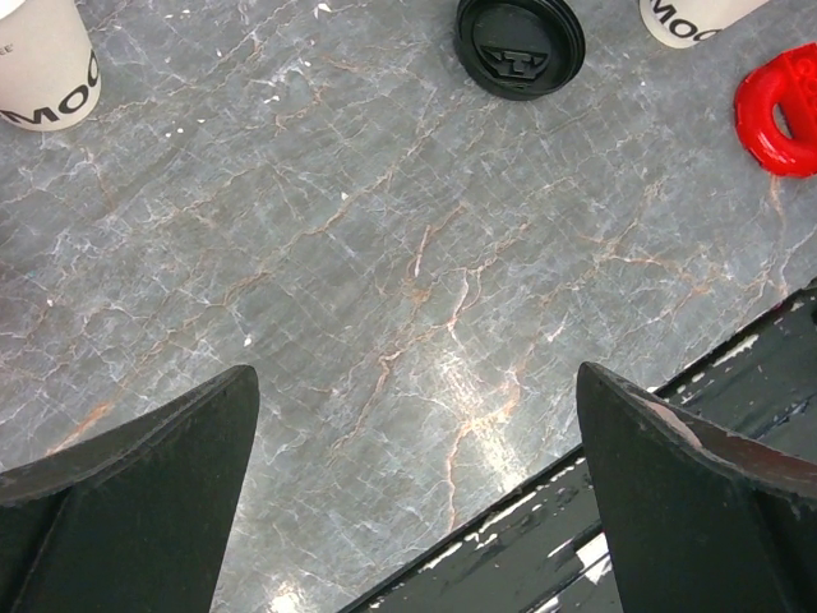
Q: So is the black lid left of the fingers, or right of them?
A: Hmm, right.
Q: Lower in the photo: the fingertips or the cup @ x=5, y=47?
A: The fingertips are lower in the photo.
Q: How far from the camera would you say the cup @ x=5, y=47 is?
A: Somewhere near 22.8 centimeters.
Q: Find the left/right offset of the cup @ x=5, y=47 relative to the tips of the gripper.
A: About 17.1 centimeters left.
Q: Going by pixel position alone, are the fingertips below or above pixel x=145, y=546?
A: The fingertips appear above pixel x=145, y=546 in the image.
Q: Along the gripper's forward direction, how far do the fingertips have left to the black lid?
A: About 30.4 centimeters, forward only.
